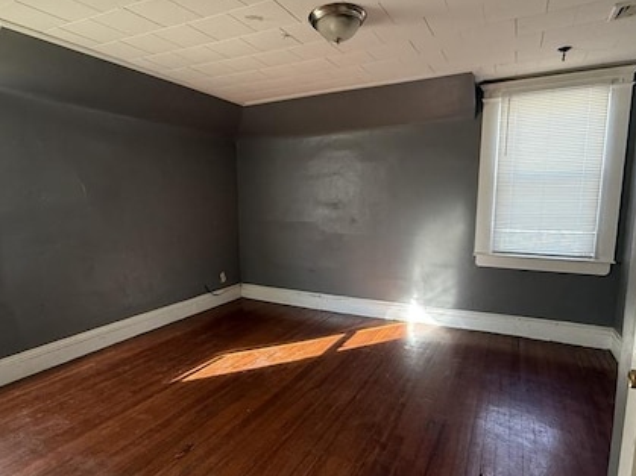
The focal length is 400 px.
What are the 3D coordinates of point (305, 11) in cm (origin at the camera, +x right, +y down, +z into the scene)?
(-7, -123, 224)

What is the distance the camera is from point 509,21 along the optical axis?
247 cm

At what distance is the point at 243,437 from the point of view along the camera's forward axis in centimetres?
223

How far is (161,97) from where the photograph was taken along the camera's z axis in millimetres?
3641

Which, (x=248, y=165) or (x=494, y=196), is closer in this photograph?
(x=494, y=196)

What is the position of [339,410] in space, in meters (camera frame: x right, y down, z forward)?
(0.13, 1.12, 2.52)

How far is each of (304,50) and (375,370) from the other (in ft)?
7.96

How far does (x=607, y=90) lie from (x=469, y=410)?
9.20 feet

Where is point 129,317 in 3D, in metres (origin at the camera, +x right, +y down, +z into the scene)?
(-1.84, 0.78, 3.77)

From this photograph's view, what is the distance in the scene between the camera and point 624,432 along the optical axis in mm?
1258

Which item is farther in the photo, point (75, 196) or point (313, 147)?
point (313, 147)

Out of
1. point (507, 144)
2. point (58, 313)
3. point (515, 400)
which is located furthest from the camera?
point (507, 144)

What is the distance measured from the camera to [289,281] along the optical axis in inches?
197

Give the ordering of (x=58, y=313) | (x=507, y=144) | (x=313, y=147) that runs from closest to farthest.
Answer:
1. (x=58, y=313)
2. (x=507, y=144)
3. (x=313, y=147)

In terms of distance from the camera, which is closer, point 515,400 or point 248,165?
point 515,400

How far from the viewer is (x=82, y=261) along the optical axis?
3.36 meters

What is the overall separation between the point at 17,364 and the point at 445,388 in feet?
10.4

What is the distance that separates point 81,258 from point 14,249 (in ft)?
1.74

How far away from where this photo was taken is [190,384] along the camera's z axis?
286 cm

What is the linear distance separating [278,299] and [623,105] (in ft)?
12.8

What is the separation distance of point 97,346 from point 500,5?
389cm

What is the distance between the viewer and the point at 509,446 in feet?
7.16

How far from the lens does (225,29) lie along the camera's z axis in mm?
2467
